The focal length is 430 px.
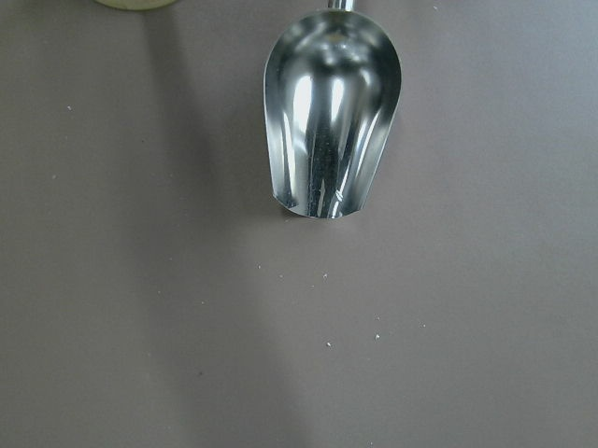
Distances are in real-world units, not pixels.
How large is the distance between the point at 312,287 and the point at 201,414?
0.14 m

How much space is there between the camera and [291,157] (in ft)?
1.06

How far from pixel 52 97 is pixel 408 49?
28.8 cm

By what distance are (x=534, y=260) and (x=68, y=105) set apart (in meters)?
0.39

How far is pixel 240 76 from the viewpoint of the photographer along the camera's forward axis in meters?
0.34

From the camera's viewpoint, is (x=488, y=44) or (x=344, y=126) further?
(x=488, y=44)

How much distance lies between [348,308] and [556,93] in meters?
0.23

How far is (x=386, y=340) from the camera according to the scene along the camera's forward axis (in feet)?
1.14

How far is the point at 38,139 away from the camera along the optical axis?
350 millimetres

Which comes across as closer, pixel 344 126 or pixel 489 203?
pixel 344 126

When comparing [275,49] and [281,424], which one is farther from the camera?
[281,424]

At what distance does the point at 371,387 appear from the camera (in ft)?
1.14

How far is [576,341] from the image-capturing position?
0.34 meters

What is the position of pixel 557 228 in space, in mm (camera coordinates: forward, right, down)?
(340, 203, 4)

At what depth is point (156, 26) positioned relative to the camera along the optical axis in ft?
1.13

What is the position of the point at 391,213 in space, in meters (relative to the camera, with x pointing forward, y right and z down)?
(0.344, 0.073, -0.007)

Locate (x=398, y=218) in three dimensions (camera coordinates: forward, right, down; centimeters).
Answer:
(34.4, 7.8, -0.3)

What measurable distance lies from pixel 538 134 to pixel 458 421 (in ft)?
0.78

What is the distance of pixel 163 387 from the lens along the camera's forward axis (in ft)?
1.15

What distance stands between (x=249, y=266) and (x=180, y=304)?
6.4cm

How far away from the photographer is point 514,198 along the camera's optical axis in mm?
340
